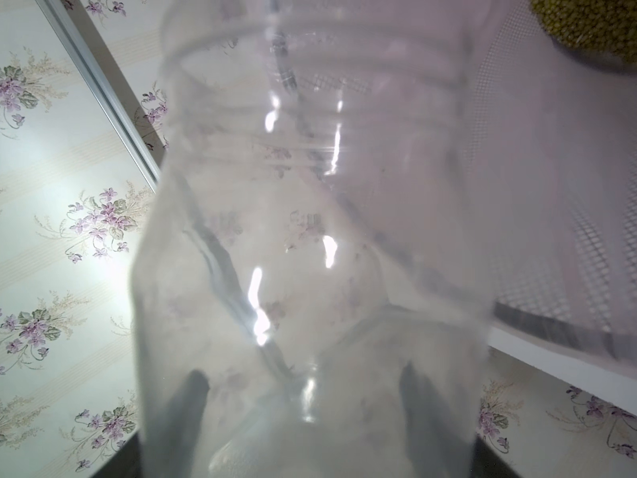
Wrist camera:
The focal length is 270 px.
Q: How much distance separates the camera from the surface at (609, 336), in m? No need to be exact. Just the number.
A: 0.09
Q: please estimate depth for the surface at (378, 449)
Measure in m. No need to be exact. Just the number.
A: 0.06
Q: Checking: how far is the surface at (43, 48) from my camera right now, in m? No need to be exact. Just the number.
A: 0.41
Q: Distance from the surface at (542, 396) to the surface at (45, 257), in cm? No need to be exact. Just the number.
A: 90
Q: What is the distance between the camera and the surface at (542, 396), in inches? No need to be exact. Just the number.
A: 19
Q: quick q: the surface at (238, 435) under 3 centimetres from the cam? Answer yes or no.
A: No.
